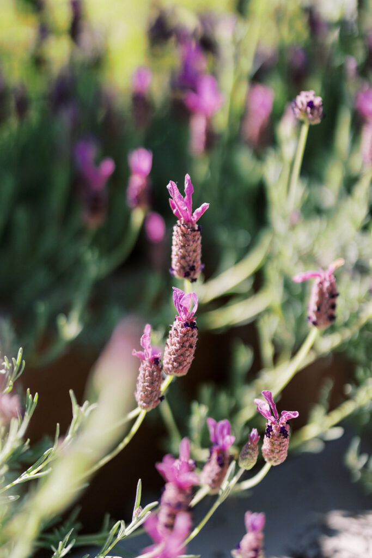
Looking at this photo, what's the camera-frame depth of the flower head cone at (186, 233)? 380 mm
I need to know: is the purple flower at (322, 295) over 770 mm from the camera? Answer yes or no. No
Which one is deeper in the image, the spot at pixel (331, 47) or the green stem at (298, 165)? The spot at pixel (331, 47)
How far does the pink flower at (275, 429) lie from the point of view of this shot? 368 mm
